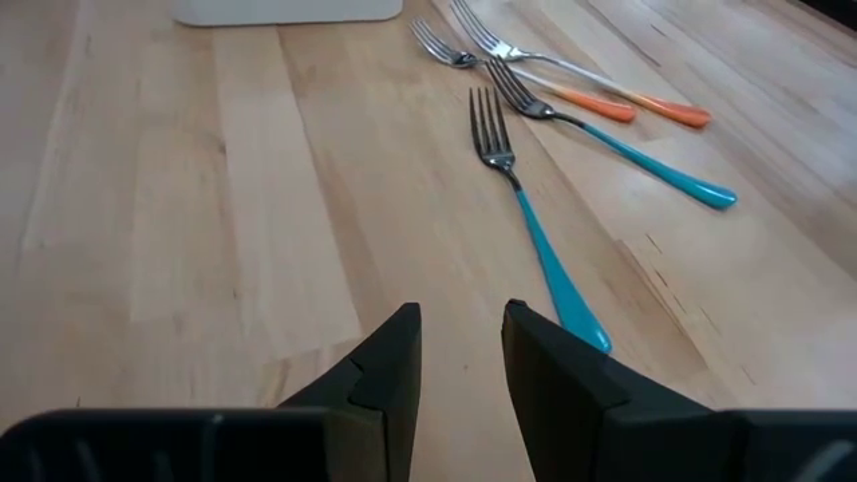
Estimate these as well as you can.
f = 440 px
Q: If this photo were mirrored left-to-right, would the orange-handled fork located at 459,59 appear on the left or right of the blue-handled fork located at 713,194?
A: right
Q: With the origin at the teal-handled fork located at 492,146 and x increasing to the left in the image, is the blue-handled fork located at 713,194's x coordinate negative or positive?
A: negative
Q: If a printer prints this photo starting from its top edge, which of the orange-handled fork located at 459,59 or the teal-handled fork located at 492,146 gets printed first?
A: the orange-handled fork
